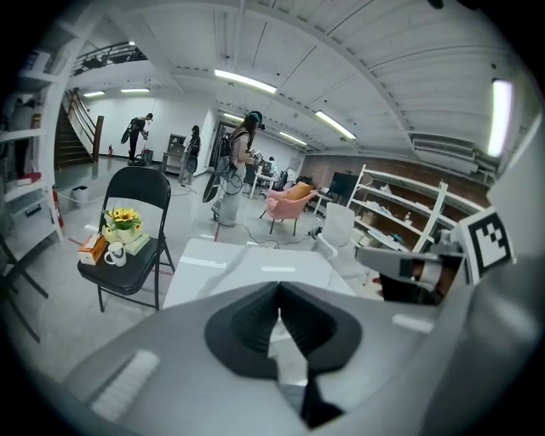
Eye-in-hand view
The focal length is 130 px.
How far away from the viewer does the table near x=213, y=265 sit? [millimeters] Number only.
585
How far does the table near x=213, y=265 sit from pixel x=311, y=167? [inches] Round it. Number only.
236
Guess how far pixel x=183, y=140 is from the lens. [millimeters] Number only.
3074
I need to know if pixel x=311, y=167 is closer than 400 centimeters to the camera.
No.
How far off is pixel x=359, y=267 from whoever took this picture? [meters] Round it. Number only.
1.10
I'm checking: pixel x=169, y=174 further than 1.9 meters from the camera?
Yes.
